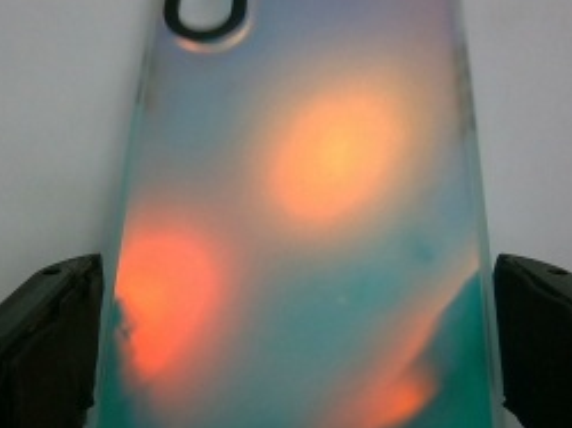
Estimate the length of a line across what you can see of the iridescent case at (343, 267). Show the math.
Physical size: about 7.0 cm
Opposite edges: (117, 267), (486, 267)
Size in the image = 486 - 117 = 369 px
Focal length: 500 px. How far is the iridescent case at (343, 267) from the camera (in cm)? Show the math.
Depth = focal length * physical size / size in the image = 500 * 7.0 / 369 = 9.5 cm
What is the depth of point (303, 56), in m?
0.105
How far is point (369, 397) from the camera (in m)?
0.087
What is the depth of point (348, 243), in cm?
9.6
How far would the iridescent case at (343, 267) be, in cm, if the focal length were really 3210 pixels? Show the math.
Depth = focal length * physical size / size in the image = 3210 * 7.0 / 369 = 60.9 cm
